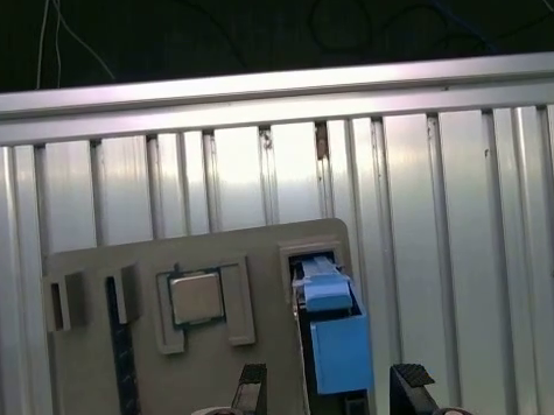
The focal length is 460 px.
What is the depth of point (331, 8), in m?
1.169
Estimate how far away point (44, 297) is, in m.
0.293
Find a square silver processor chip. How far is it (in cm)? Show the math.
Pixel: (195, 294)
Edge pixels: (172, 301), (220, 295)
Size in the image = sqrt((220 - 172)^2 + (301 - 295)^2) = 48 px
Real size ≈ 3.2 cm
Distance from the camera = focal length * real size / size in the image = 460 * 3.2 / 48 = 30.7 cm
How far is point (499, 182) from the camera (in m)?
0.331
